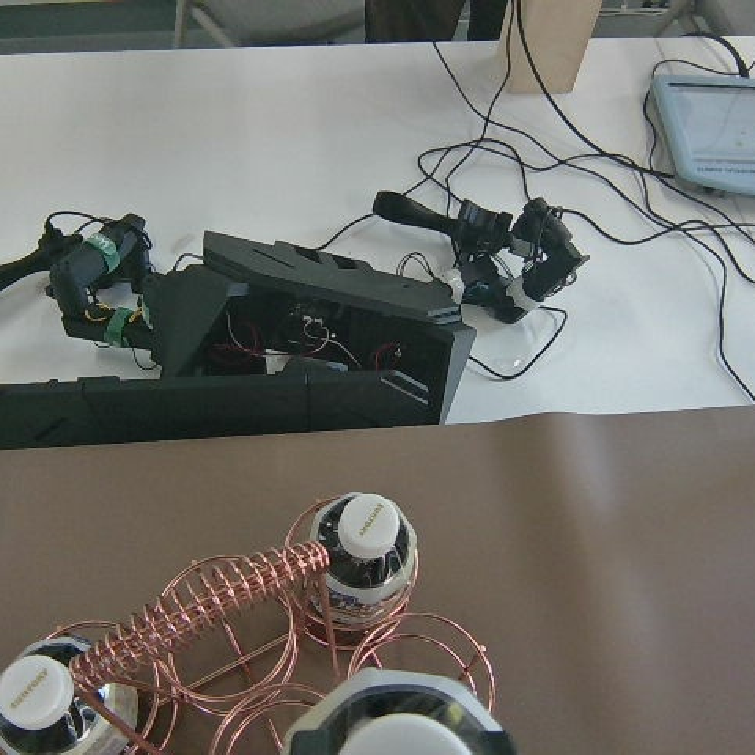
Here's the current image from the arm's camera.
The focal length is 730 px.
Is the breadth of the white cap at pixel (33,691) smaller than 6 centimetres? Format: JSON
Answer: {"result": true}
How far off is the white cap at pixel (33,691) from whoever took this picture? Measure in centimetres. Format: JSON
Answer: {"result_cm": 33.2}
